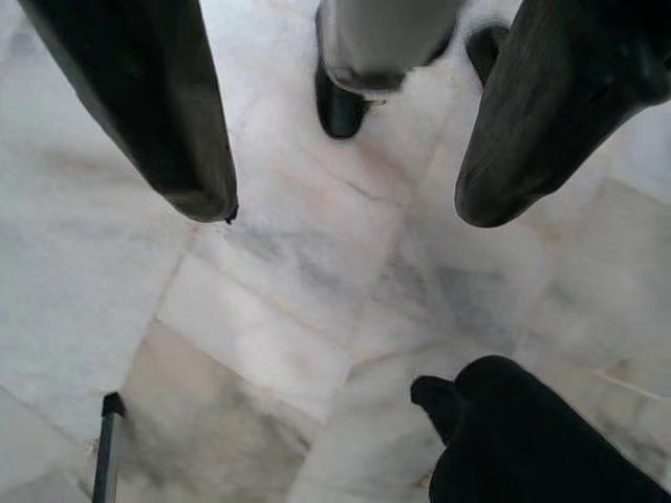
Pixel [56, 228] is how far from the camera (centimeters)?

59.5 cm

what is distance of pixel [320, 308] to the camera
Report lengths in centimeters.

64.4 cm

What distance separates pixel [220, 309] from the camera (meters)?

0.629 m

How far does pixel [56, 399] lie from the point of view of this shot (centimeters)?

61.7 cm

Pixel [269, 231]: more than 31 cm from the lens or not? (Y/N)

Y

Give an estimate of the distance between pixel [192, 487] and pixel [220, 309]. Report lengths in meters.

0.290 m

